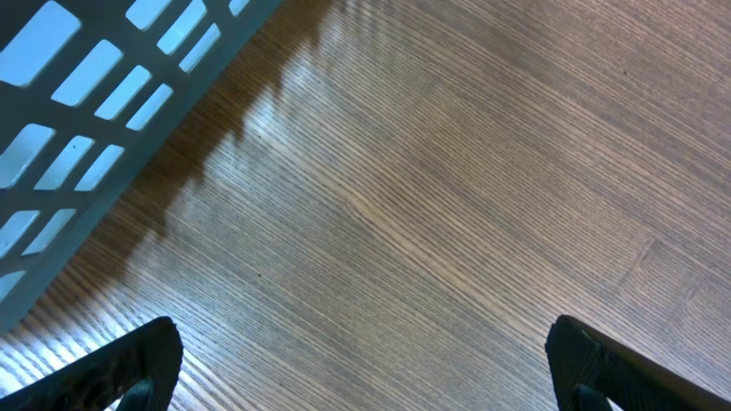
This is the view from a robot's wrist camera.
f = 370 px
**What distance is there between the surface at (115, 163) and the surface at (33, 297), in cm? Tell me briefly.**
The 3D distance between the surface at (115, 163) and the surface at (33, 297) comes to 10.4 centimetres.

**What distance is there between the surface at (644, 166) and the surface at (623, 246), in cm? Tell me briefly.**
The 3D distance between the surface at (644, 166) and the surface at (623, 246) comes to 5.2 centimetres.

**What distance is there between the surface at (616, 125) and the surface at (571, 247), in cm? Tell me briefly.**
The 3D distance between the surface at (616, 125) and the surface at (571, 247) comes to 8.2 centimetres.

**Find the depth of the surface at (616, 125). Measure in cm. Tell me briefly.**
Looking through the camera, the surface at (616, 125) is about 22.9 centimetres away.

